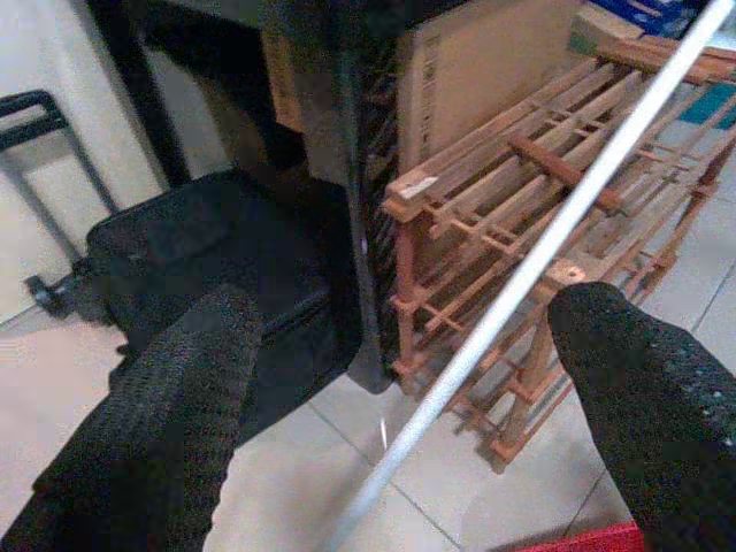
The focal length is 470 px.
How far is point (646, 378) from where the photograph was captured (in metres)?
0.07

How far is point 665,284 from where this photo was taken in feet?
3.34

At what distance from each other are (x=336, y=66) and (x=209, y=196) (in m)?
0.58

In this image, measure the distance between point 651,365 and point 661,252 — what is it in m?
0.95

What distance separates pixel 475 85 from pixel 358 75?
0.26 m

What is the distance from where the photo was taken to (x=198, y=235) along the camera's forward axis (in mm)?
880

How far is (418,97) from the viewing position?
564mm

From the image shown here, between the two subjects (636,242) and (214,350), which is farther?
(636,242)

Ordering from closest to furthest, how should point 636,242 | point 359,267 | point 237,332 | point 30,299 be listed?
1. point 237,332
2. point 636,242
3. point 359,267
4. point 30,299

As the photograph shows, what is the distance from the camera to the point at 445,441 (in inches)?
32.37

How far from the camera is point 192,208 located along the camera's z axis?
923 mm

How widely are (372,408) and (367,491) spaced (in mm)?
420

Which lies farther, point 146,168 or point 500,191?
point 146,168

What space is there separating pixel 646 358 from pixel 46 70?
1.11 meters

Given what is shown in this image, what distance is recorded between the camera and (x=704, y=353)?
0.07 metres

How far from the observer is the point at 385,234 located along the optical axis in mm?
617

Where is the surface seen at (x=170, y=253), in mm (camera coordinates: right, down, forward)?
(-363, -36, 857)

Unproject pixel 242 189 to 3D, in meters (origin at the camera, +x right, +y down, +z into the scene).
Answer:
(-0.259, -0.169, 0.950)

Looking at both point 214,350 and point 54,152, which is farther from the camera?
point 54,152

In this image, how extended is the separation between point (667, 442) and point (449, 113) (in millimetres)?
620

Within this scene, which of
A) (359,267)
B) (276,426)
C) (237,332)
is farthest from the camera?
(276,426)

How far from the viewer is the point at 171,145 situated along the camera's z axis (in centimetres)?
106.0

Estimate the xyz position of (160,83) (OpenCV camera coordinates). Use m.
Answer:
(-0.437, -0.395, 0.978)
